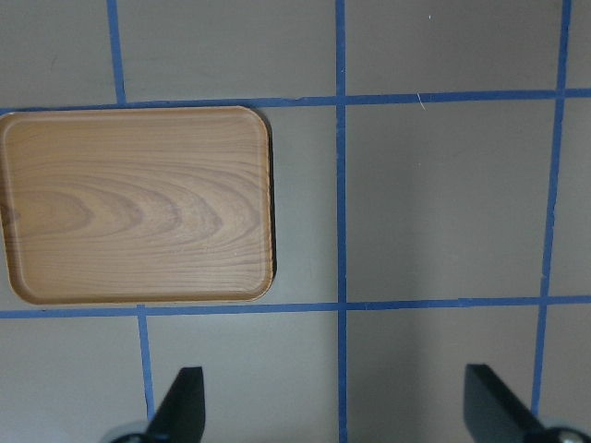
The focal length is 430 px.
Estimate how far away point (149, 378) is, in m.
0.532
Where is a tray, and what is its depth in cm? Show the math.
Location: (130, 205)
Endpoints: (134, 110), (138, 301)
Size in the image = √((138 − 134)² + (301 − 110)²) = 191 px
Actual size ≈ 22.3 cm
Distance = focal length × actual size ÷ size in the image = 430 × 22.3 ÷ 191 = 50.2 cm
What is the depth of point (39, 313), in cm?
51.5
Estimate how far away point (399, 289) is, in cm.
51.0
